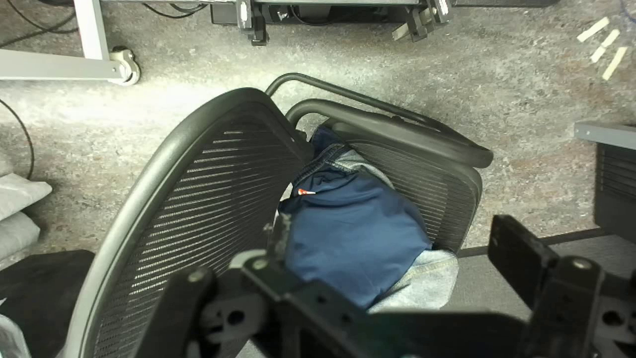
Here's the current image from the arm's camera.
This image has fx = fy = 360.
The distance from the camera to the surface at x=226, y=67 is 118.6 centimetres.
Depth-wise, of the surface at x=394, y=212 and the surface at x=51, y=257, the nearer is the surface at x=394, y=212.
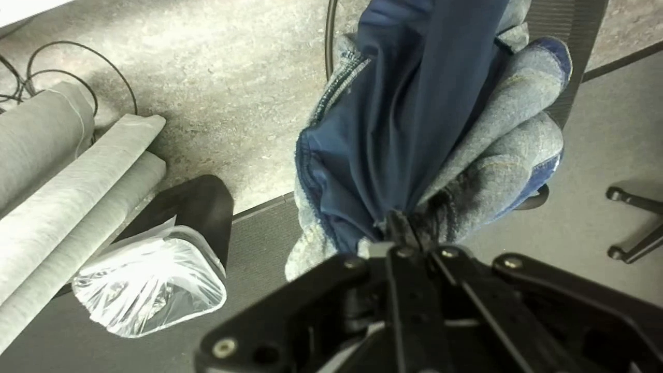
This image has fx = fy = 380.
The distance from the camera to the surface at x=138, y=354 is 189.7 centimetres.
Depth-wise, of the surface at x=303, y=24 and the surface at x=585, y=20, the nearer is the surface at x=585, y=20.
